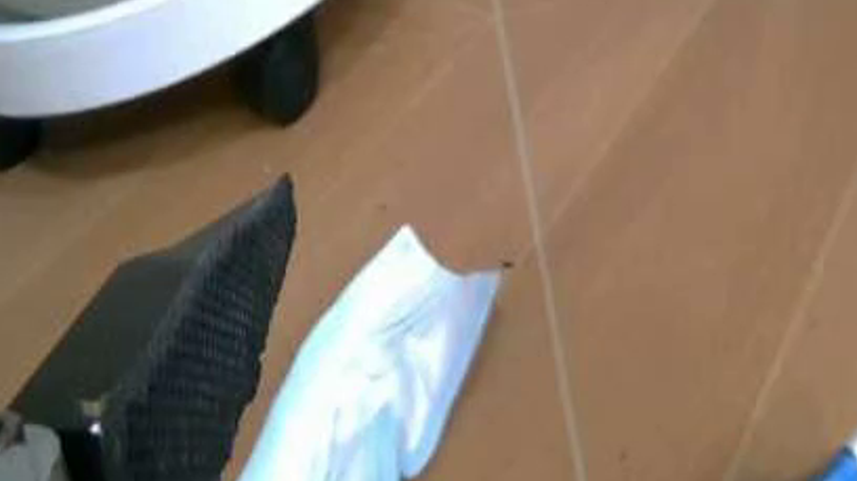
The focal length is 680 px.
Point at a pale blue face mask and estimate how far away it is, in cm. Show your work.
Position in the image: (356, 425)
Opposite edges: (282, 388), (429, 457)
Size in pixels = √((429 − 282)² + (457 − 388)²) = 162 px
True size ≈ 7.7 cm
Depth = focal length × true size / size in pixels = 680 × 7.7 / 162 = 32.3 cm
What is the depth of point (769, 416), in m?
0.324
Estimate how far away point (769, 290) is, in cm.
36.7
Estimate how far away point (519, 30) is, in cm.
54.5
